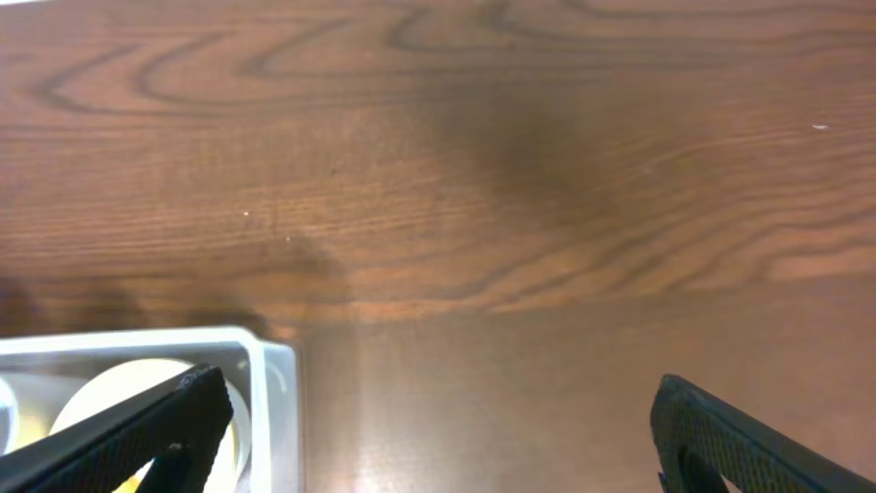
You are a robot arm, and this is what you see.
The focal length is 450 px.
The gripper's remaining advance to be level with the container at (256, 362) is 0.134 meters.
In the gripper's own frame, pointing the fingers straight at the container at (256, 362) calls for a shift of 0.105 meters left and 0.099 meters down.
